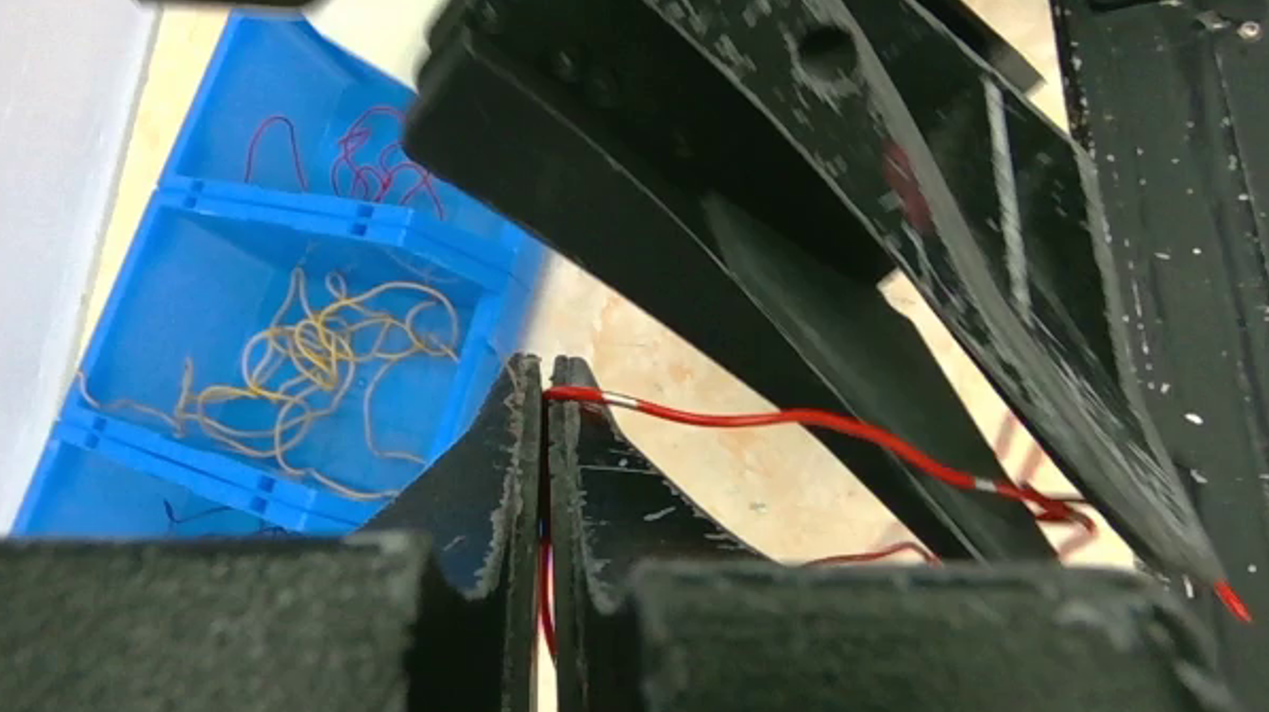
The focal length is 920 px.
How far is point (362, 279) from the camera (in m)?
0.598
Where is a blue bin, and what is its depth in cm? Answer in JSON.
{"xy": [217, 251], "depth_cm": 61.3}
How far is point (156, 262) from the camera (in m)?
0.578
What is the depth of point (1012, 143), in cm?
15.1
